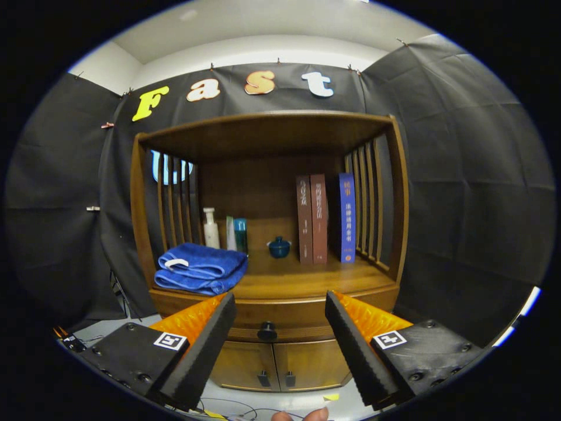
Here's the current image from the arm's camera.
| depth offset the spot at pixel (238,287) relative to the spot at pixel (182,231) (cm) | -14.9 |
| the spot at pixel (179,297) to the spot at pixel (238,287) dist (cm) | 13.1 |
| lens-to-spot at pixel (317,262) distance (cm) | 50.5 |
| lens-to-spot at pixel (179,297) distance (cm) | 31.6 |
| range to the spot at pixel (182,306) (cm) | 31.8 |
